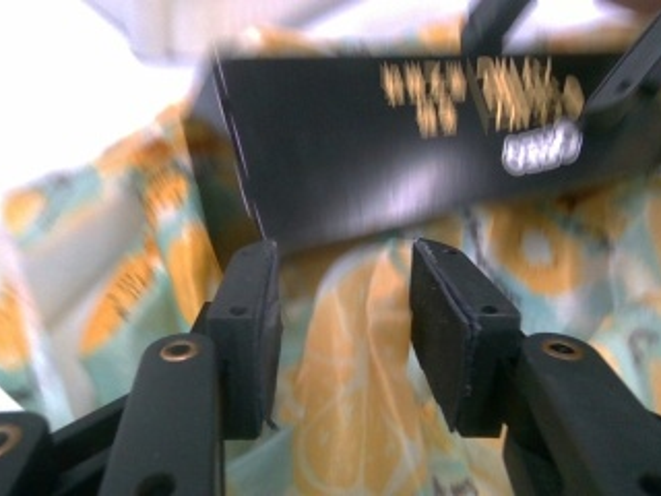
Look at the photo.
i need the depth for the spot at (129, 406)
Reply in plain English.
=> The depth of the spot at (129, 406) is 5.5 centimeters.
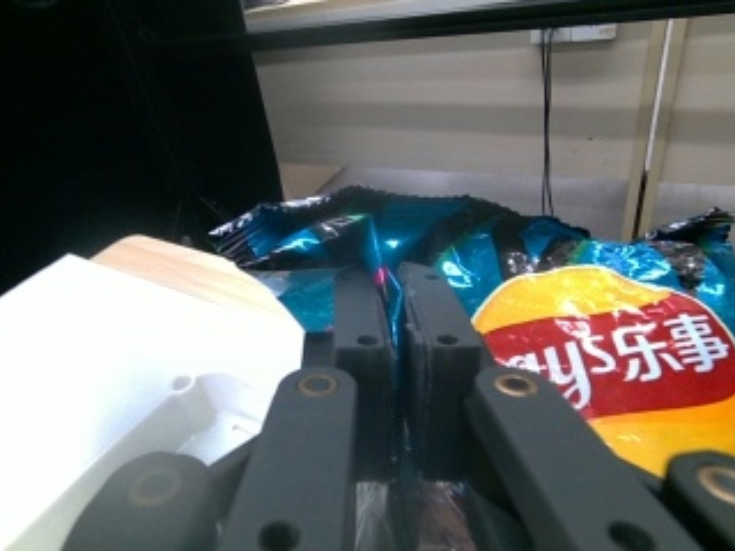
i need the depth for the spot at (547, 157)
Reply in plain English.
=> The depth of the spot at (547, 157) is 129.4 centimeters.
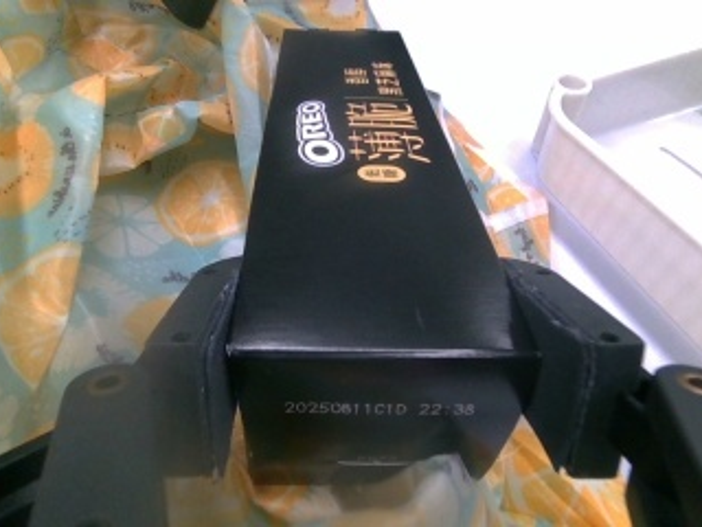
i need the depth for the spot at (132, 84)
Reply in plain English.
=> The depth of the spot at (132, 84) is 19.3 centimeters.
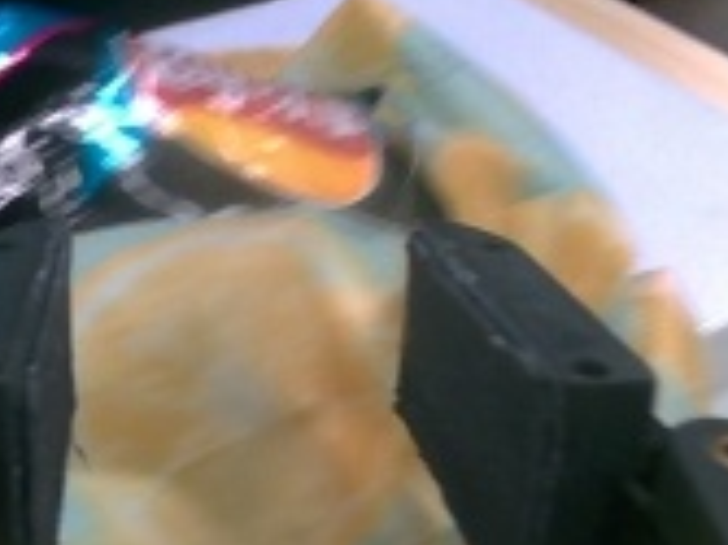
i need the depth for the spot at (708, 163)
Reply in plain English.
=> The depth of the spot at (708, 163) is 45.8 centimeters.
